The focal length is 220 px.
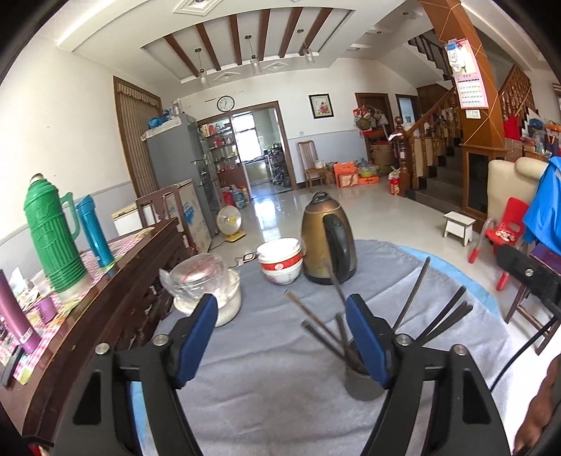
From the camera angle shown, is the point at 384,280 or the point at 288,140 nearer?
the point at 384,280

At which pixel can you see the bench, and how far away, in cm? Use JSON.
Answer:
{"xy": [274, 385], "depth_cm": 32.8}

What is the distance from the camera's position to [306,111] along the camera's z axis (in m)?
4.034

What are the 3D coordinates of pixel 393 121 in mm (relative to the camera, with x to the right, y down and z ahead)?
(2858, -3024, 4273)

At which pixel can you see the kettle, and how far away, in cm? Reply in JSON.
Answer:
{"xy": [328, 240], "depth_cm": 50.3}

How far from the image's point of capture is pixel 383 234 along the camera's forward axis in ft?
6.588

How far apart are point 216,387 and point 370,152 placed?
17.503 ft

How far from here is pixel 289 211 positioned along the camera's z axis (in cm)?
335.0

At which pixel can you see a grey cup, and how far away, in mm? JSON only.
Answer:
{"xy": [360, 384], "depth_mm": 247}

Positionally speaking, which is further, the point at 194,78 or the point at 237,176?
the point at 237,176

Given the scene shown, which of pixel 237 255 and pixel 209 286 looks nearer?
pixel 209 286

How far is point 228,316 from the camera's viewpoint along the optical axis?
1.642ft

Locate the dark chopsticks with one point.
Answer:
[333,336]

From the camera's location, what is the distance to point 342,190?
3872mm

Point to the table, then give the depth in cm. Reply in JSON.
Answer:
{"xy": [266, 368], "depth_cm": 36.6}

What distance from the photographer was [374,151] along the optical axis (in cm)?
433.9

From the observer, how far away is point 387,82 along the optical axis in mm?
3806

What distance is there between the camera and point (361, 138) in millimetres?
4375

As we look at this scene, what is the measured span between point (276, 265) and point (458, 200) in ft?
8.399

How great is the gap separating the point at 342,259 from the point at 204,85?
325.8 centimetres

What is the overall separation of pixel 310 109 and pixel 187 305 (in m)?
4.752

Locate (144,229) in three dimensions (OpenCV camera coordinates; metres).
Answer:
(-0.610, -0.054, 0.835)
